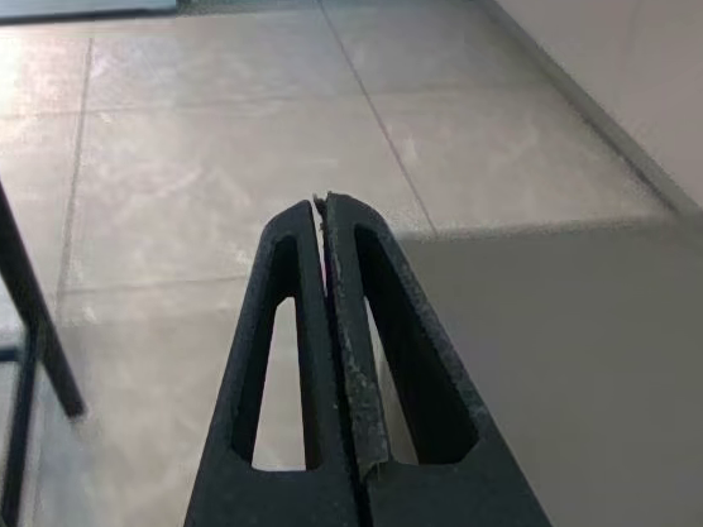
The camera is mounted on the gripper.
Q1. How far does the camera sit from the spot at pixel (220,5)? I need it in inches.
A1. 82.4 inches.

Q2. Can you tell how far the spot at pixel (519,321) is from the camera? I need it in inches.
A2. 13.2 inches.

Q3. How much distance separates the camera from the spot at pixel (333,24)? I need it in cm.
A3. 200.9 centimetres.

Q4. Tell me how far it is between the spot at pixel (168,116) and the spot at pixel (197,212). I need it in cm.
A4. 35.8 centimetres.

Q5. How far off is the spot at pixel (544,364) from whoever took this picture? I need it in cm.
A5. 31.6 centimetres.

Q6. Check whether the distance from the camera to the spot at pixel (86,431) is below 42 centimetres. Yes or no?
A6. No.

